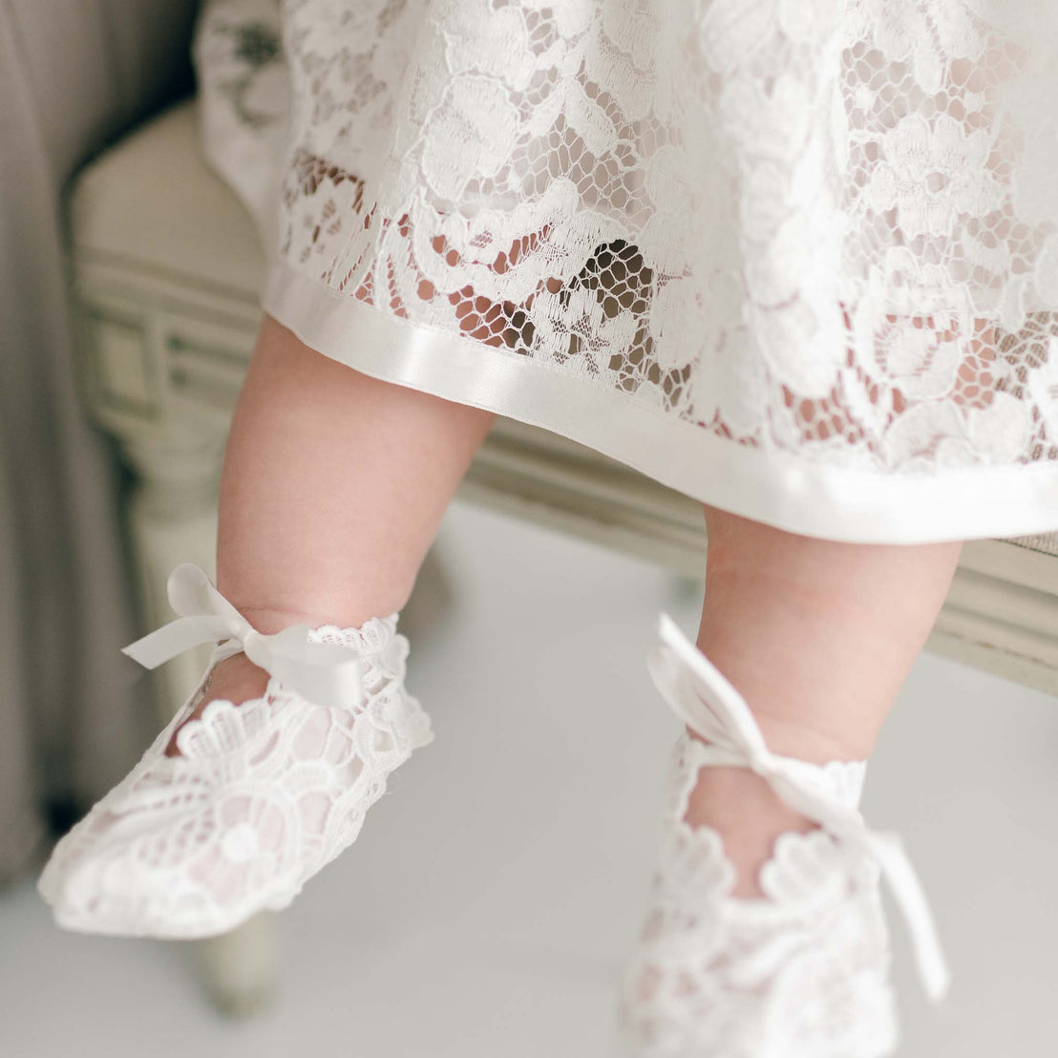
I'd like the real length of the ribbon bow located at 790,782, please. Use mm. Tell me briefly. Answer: Best guess, 102 mm.
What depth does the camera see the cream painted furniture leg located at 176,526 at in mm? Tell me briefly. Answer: About 586 mm.
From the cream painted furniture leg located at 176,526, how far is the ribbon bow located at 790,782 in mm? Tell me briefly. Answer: Roughly 278 mm.
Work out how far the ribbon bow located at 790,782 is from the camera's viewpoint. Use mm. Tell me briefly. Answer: Around 380 mm.
